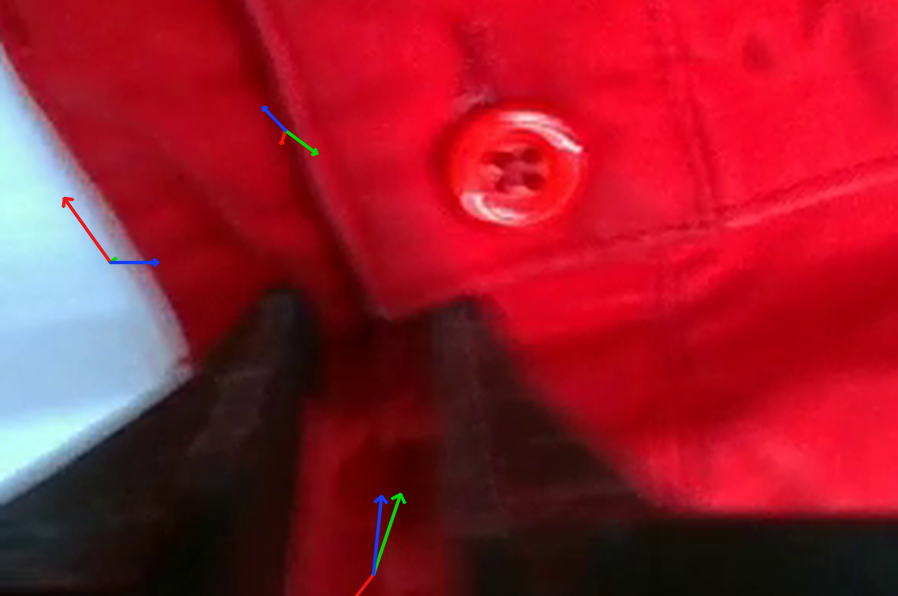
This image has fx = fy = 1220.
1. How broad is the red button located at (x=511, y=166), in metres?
Side to side, the width of the red button located at (x=511, y=166) is about 0.015 m.
